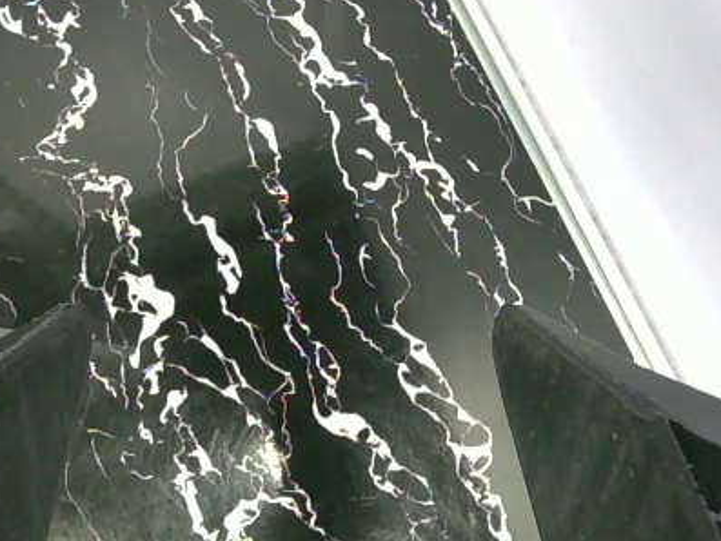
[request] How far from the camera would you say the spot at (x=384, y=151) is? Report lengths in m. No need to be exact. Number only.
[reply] 0.46
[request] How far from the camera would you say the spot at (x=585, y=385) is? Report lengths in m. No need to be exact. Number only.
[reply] 0.11
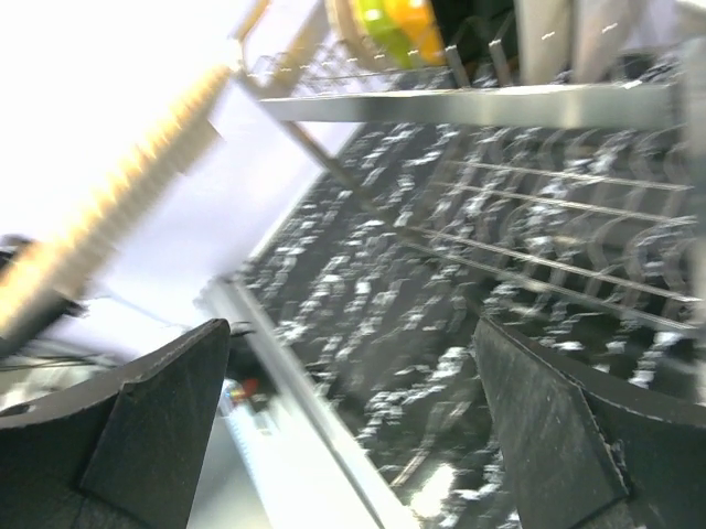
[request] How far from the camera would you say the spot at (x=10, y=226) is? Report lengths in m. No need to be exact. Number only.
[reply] 0.79
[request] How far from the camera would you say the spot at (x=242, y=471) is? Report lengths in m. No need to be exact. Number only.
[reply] 0.72
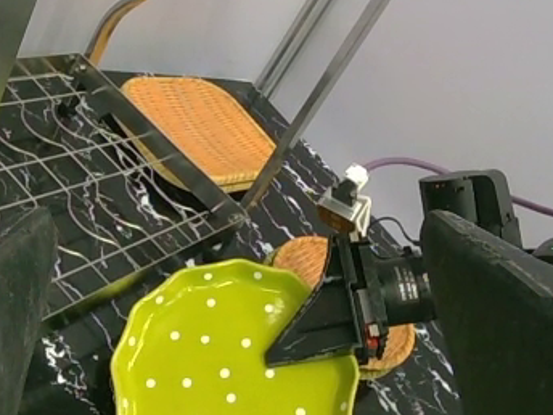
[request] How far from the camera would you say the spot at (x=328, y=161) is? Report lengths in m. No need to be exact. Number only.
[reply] 1.03
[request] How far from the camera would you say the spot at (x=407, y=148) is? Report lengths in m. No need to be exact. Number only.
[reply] 0.95
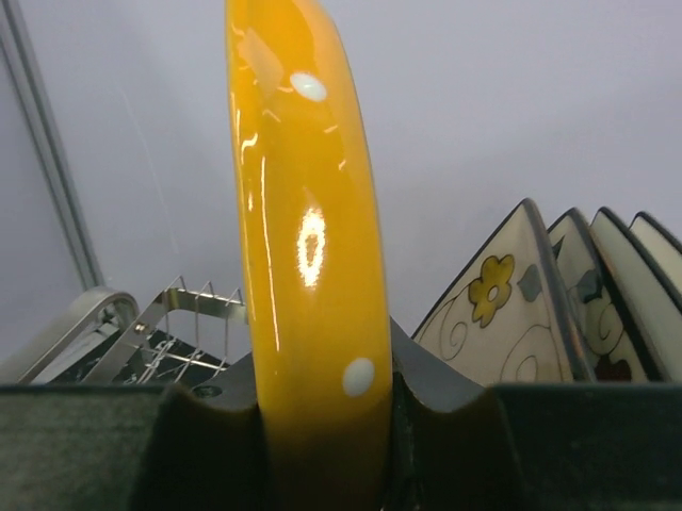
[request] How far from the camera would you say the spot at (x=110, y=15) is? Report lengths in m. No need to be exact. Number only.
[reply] 0.49
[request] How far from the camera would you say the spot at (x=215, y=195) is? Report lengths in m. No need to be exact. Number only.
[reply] 0.57
